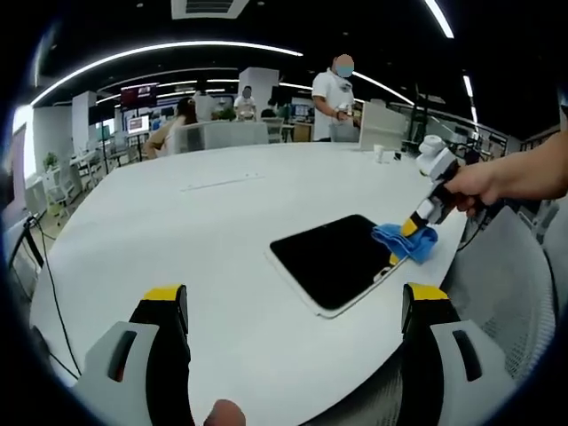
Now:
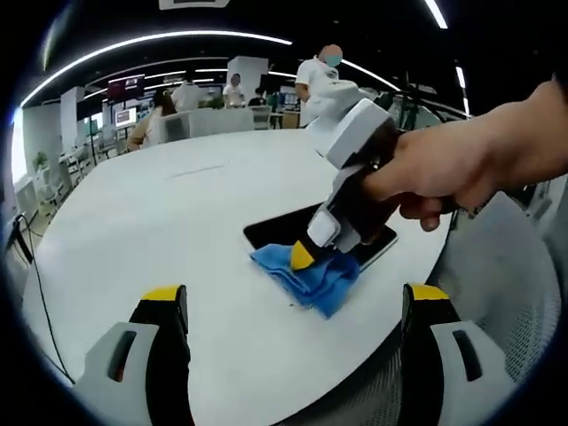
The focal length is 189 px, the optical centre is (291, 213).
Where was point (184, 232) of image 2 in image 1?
[210, 245]
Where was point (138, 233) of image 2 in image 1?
[162, 245]
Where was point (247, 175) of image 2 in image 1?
[267, 190]
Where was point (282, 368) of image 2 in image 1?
[312, 371]
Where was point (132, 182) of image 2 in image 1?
[150, 192]
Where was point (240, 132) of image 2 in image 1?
[255, 145]
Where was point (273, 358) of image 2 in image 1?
[304, 362]
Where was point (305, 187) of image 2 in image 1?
[324, 204]
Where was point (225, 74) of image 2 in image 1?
[237, 84]
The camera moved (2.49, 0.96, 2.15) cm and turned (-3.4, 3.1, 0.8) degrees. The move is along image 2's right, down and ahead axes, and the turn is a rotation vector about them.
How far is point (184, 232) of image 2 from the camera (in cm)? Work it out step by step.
Match in image 1: (210, 245)
Lens distortion: too large to triangulate
Estimated depth ≈ 29.6 cm
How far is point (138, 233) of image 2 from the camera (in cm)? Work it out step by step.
Match in image 1: (162, 245)
Lens distortion: too large to triangulate
Estimated depth ≈ 27.7 cm
